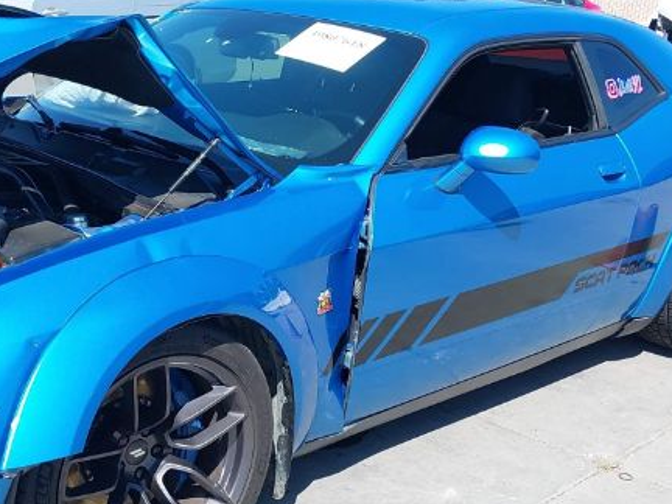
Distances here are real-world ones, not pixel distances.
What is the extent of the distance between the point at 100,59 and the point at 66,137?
0.74 m

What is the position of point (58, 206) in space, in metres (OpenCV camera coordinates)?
(-0.90, -0.15, 3.33)

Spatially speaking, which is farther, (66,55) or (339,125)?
(339,125)

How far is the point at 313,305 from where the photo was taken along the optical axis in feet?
10.2

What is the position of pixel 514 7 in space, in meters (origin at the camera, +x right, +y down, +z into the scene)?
(0.68, -0.94, 4.17)

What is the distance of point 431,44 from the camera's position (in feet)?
12.0

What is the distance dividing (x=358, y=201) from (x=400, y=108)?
419 millimetres

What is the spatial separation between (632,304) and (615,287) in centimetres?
27

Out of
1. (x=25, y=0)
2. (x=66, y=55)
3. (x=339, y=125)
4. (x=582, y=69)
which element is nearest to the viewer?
(x=66, y=55)

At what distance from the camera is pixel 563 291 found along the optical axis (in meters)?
4.12

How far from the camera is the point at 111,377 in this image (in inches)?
97.8

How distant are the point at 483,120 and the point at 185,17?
1.28 metres

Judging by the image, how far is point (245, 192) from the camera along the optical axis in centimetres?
311

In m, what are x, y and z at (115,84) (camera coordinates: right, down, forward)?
(-0.66, -0.50, 3.12)

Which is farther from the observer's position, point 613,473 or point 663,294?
point 663,294

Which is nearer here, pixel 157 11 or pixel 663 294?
pixel 663 294

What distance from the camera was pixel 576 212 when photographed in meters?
4.01

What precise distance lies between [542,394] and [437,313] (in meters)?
1.33

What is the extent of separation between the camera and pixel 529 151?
339 cm

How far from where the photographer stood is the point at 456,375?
3.82 m

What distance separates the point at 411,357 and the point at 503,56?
122 cm

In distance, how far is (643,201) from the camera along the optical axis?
4.39 m

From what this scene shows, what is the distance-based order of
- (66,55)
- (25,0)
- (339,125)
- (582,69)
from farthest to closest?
(25,0), (582,69), (339,125), (66,55)
